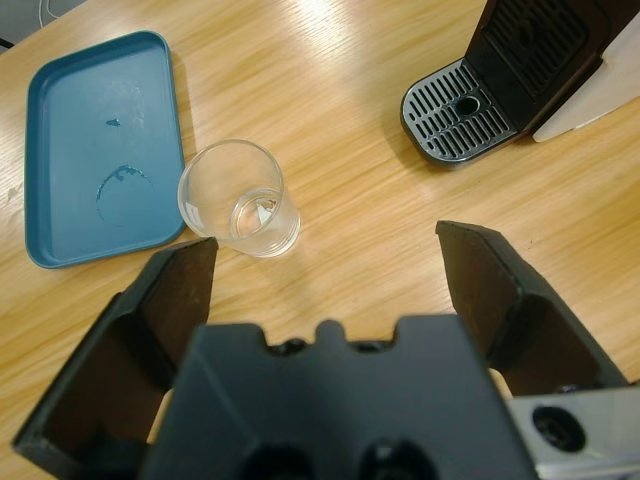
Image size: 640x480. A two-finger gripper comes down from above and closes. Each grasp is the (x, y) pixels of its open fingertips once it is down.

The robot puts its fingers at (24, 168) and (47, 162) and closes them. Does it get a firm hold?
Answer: Yes

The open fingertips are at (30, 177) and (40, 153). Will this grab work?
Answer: No

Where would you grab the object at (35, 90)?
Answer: [[17, 172], [54, 155]]

